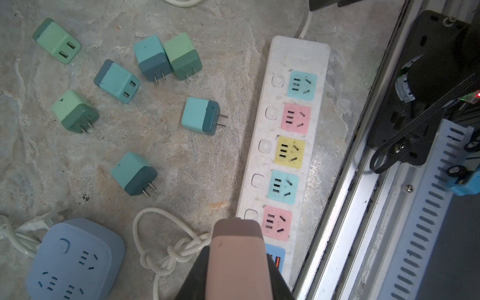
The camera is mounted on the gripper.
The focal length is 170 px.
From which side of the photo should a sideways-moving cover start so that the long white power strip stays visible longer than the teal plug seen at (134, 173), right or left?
left
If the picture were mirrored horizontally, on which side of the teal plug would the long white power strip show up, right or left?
left
